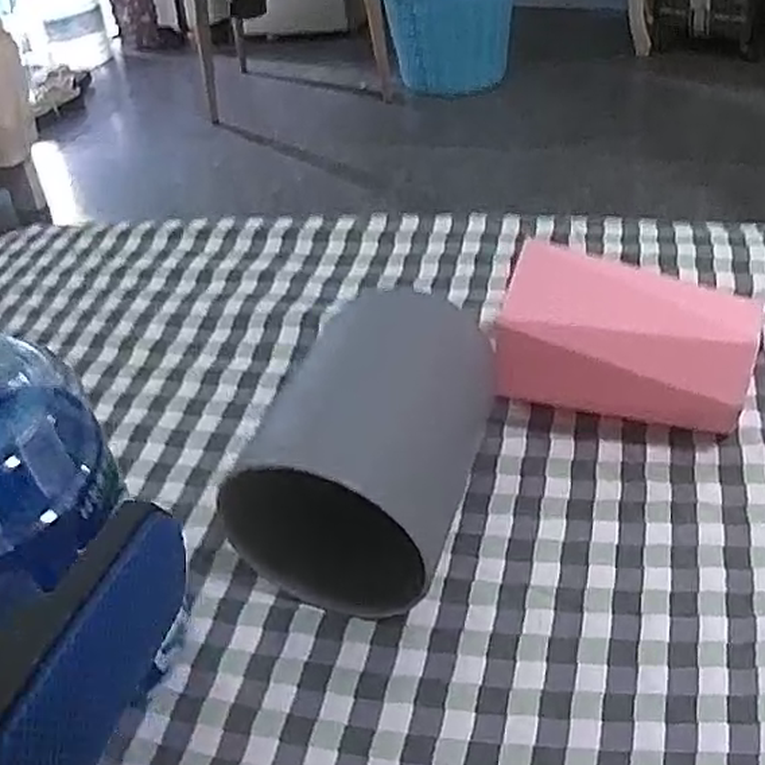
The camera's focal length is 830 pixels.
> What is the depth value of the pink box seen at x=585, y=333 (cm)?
30.2 cm
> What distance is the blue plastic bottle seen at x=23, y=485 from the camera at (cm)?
17.6 cm
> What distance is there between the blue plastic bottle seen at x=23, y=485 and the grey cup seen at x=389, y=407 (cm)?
11.3 cm
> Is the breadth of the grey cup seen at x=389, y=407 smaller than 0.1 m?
Yes
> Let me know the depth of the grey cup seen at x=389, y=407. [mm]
251 mm
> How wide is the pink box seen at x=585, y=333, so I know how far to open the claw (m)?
0.057 m
